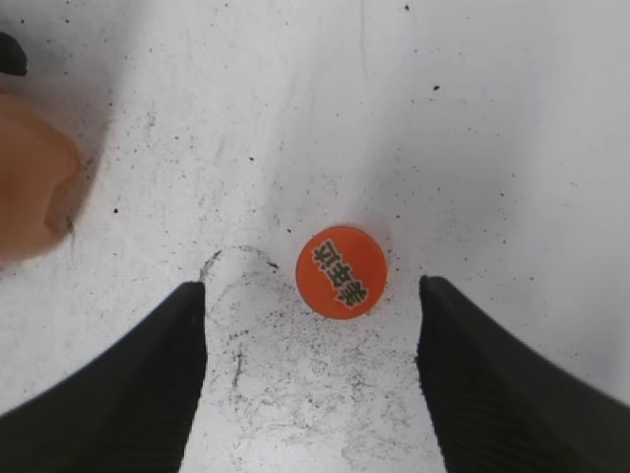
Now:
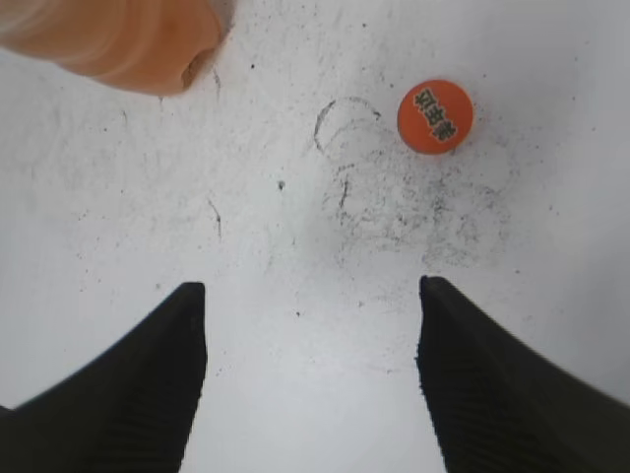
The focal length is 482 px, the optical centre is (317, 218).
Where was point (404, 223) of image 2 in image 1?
[315, 405]
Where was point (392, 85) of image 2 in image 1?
[289, 230]
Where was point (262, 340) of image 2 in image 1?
out of view
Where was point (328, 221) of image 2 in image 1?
[218, 406]
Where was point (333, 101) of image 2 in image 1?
[218, 252]
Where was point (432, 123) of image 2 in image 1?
[337, 285]
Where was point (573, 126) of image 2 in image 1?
[509, 277]
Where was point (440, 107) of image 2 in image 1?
[345, 265]
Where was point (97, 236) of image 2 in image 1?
out of view
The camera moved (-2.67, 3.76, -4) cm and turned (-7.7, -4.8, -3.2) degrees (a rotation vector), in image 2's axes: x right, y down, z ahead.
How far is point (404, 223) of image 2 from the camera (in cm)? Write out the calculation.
In image 1: (315, 405)
Lens distortion: small
Corrected for the turn = (315, 405) rotated by (7.7, 4.8, 3.2) degrees = (346, 335)
Shift in y = 335 − 223 = 112 px
Pixels from centre = 335 − 218 = 117 px
Depth = (focal length × move down − pixels from centre × move ahead) ÷ shift = (482 × 3.76 − 117 × (-4)) ÷ 112 = (1812.32 − (-468)) ÷ 112 = 2280.32 ÷ 112 = 20.4 cm
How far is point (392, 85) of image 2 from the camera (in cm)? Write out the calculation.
In image 1: (289, 230)
Lens distortion: small
Corrected for the turn = (289, 230) rotated by (7.7, 4.8, 3.2) degrees = (331, 165)
Shift in y = 165 − 85 = 80 px
Pixels from centre = 165 − 218 = -53 px
Depth = (focal length × move down − pixels from centre × move ahead) ÷ shift = (482 × 3.76 − (-53) × (-4)) ÷ 80 = (1812.32 − 212) ÷ 80 = 1600.32 ÷ 80 = 20.0 cm
